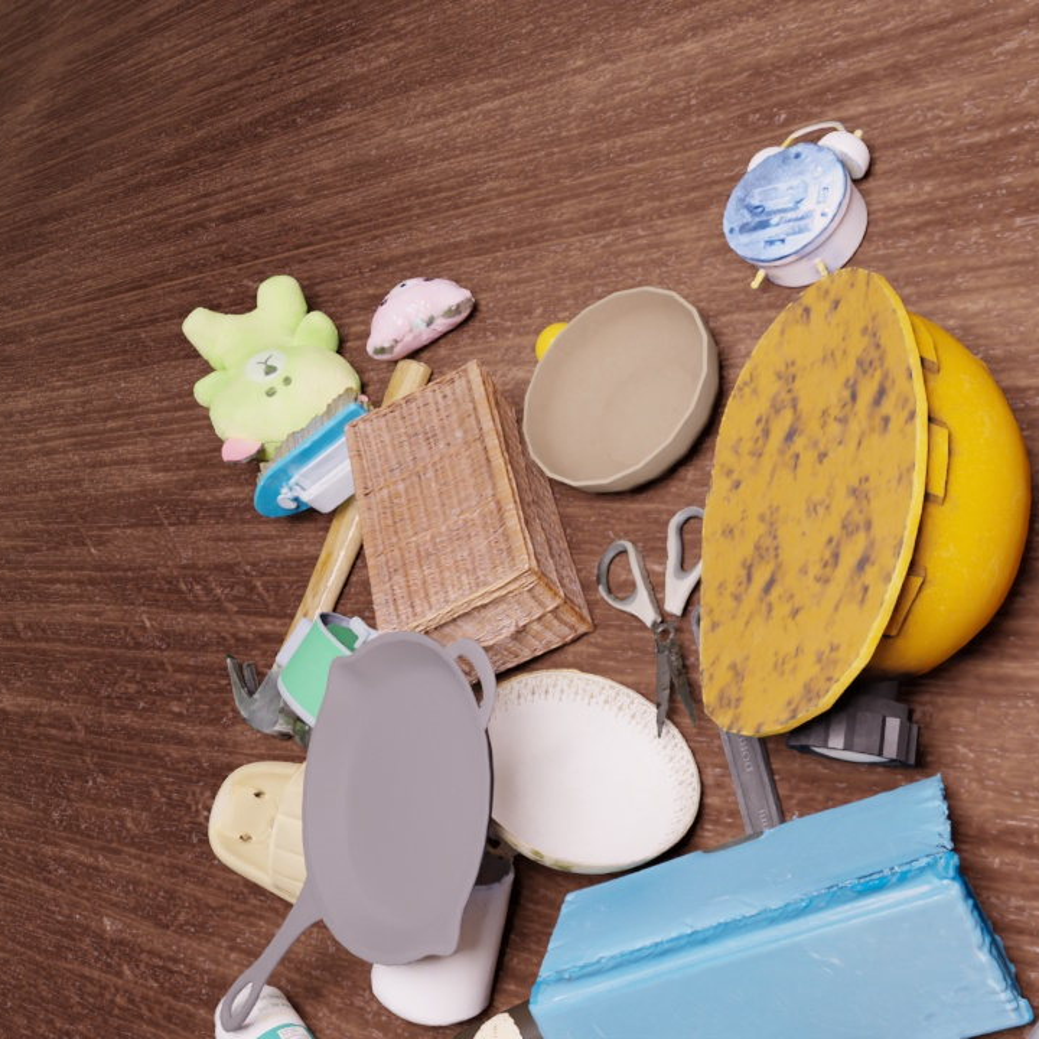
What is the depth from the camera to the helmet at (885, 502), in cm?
71.5
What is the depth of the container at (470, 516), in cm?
92.8
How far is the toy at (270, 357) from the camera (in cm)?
118.7
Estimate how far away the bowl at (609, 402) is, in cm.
92.8
